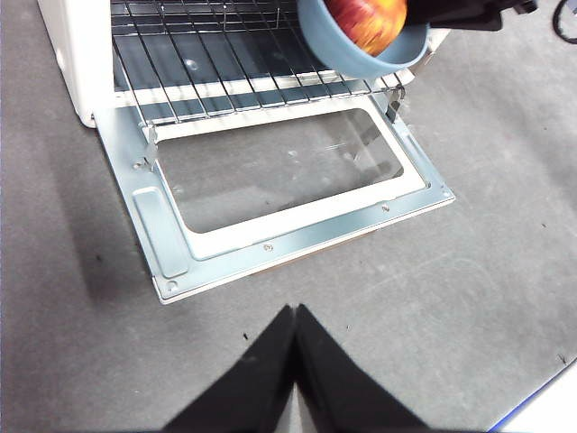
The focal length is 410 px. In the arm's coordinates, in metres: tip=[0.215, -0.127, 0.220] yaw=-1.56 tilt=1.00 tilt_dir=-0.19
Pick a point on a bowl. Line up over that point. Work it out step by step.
Bowl: pixel (331, 45)
Where the gripper would land: (212, 424)
Gap right in the picture ≈ 0.052 m
Gap up in the picture ≈ 0.261 m
Picture right, in the arm's axes = (cos(yaw), sin(yaw)) = (cos(-1.56), sin(-1.56)) = (0.011, -1.000)
Picture up, in the arm's axes = (-sin(yaw), cos(yaw)) = (1.000, 0.011)
Move = gap right × picture right + gap up × picture up = 0.052 × (0.011, -1.000) + 0.261 × (1.000, 0.011) = (0.262, -0.049) m
New position = tip + move = (0.215, -0.127) + (0.262, -0.049) = (0.477, -0.176) m
Length of the move = √(0.262² + (-0.049)²) = 0.267 m
Lined up already (within 0.02 m)? 0.267 ≥ 0.02, so no
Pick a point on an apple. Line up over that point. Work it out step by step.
Apple: pixel (371, 23)
Where the gripper would land: (212, 424)
Gap right in the picture ≈ 0.080 m
Gap up in the picture ≈ 0.275 m
Picture right, in the arm's axes = (cos(yaw), sin(yaw)) = (cos(-1.56), sin(-1.56)) = (0.011, -1.000)
Picture up, in the arm's axes = (-sin(yaw), cos(yaw)) = (1.000, 0.011)
Move = gap right × picture right + gap up × picture up = 0.080 × (0.011, -1.000) + 0.275 × (1.000, 0.011) = (0.276, -0.077) m
New position = tip + move = (0.215, -0.127) + (0.276, -0.077) = (0.491, -0.204) m
Length of the move = √(0.276² + (-0.077)²) = 0.287 m
Lined up already (within 0.02 m)? 0.287 ≥ 0.02, so no
